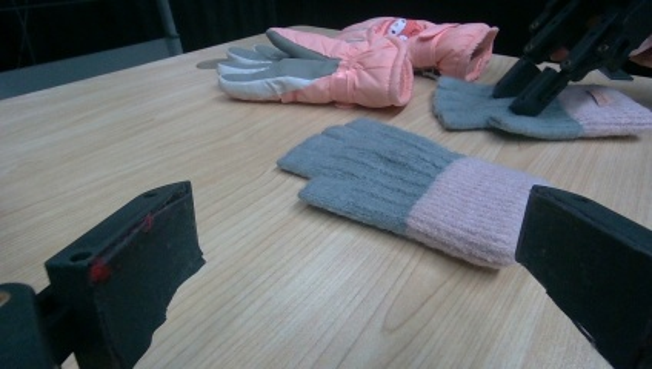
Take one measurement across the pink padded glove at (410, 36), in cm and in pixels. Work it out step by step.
True size ≈ 16.4 cm
Opposite edges: (357, 24), (489, 55)
Apparent size = √((489 − 357)² + (55 − 24)²) = 136 px
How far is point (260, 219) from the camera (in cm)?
19.4
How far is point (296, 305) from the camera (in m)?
0.148
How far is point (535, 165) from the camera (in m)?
0.230
